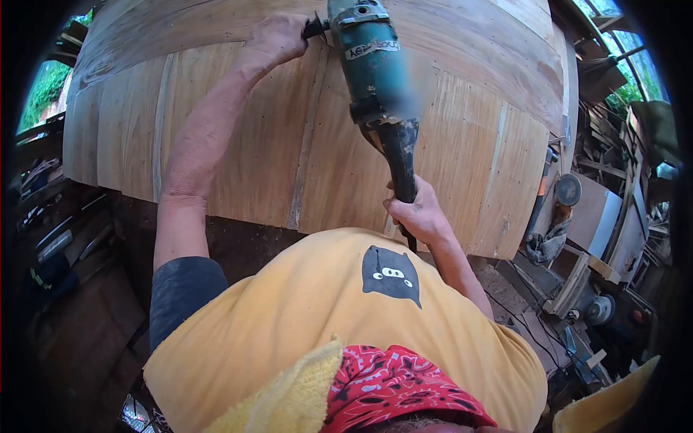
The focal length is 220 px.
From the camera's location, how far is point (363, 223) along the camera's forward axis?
0.476m

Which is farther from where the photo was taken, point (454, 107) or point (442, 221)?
point (454, 107)

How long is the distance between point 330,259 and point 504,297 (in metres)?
2.089

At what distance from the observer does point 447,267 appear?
1.118 feet

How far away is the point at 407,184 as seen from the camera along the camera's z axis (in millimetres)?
331

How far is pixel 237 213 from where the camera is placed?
467mm

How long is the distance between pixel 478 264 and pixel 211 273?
5.784ft

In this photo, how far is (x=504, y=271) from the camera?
104.6cm

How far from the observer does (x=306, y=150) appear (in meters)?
0.426

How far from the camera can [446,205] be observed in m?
0.467

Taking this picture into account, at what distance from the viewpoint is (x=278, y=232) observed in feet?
4.723

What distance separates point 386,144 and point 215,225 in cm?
142.2

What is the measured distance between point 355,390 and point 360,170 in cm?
39.2

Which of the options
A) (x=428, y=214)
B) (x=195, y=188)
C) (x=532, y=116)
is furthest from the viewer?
(x=532, y=116)

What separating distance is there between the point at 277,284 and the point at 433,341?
16.5 centimetres

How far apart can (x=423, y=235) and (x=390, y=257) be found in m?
0.080

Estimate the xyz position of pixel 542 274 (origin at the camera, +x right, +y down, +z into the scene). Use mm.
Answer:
(1026, 304, 802)

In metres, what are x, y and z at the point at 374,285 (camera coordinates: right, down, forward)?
(0.028, 0.073, 0.229)

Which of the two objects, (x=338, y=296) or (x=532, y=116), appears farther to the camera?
(x=532, y=116)

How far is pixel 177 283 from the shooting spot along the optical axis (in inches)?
6.47

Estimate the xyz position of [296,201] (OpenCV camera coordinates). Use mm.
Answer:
(-108, -34, 460)

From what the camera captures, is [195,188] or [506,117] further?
[506,117]

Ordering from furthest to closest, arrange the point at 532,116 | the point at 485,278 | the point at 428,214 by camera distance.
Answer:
the point at 485,278, the point at 532,116, the point at 428,214
